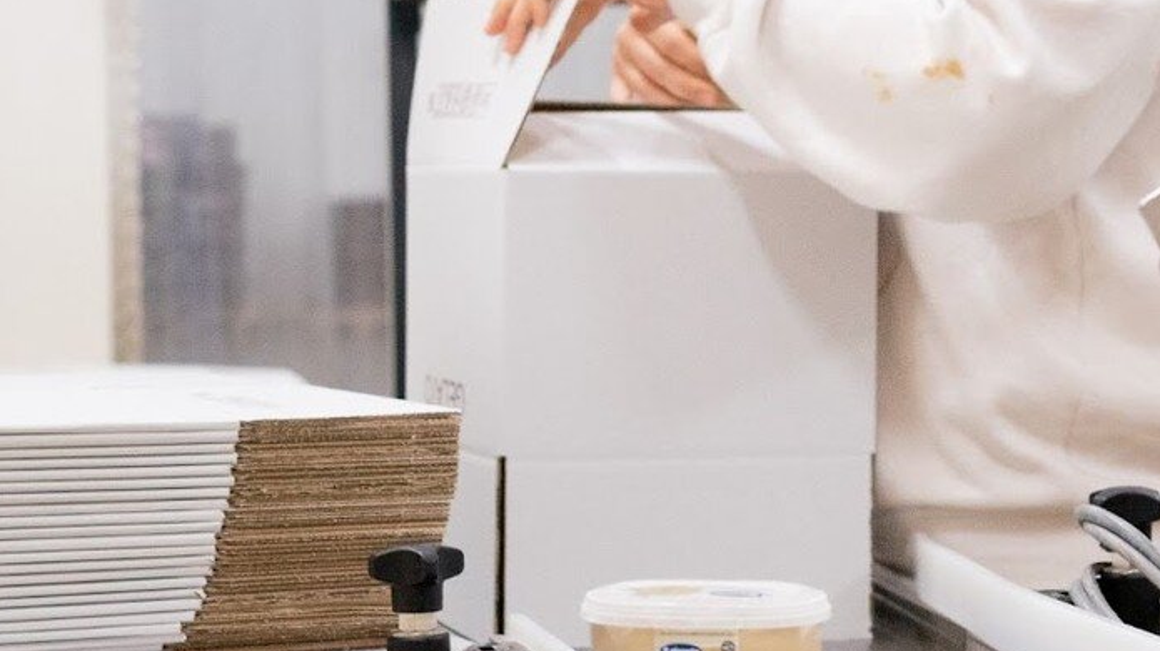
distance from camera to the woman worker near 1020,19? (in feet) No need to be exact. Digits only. 7
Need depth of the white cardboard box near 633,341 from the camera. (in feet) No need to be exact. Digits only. 7
